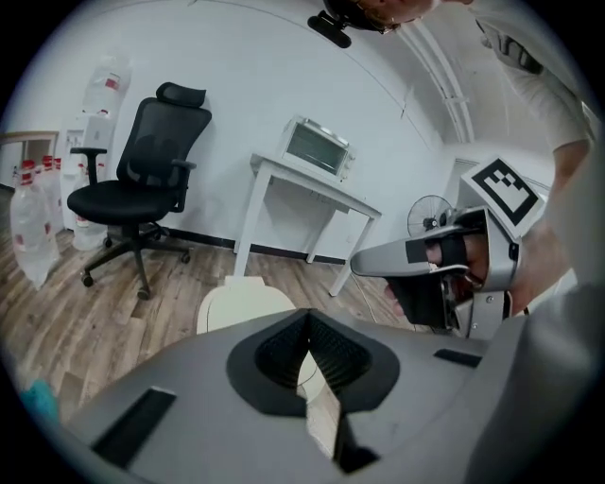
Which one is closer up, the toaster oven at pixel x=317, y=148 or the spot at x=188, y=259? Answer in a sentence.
Out of the toaster oven at pixel x=317, y=148 and the spot at x=188, y=259, closest to the camera is the toaster oven at pixel x=317, y=148.
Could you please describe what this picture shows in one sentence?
A fisheye view from a gripper shows a room with a wood-look floor, a black office chair, a white table with a small oven on it, clear plastic bottles on the left, and a person's hand in another gripper device on the right.
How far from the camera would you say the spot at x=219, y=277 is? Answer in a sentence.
The range from the camera to the spot at x=219, y=277 is 79.3 centimetres.
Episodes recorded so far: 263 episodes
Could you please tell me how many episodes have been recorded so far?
263 episodes
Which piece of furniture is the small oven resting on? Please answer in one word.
Table
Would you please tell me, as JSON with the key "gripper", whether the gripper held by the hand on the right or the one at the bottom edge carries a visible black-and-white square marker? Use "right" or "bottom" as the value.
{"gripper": "right"}
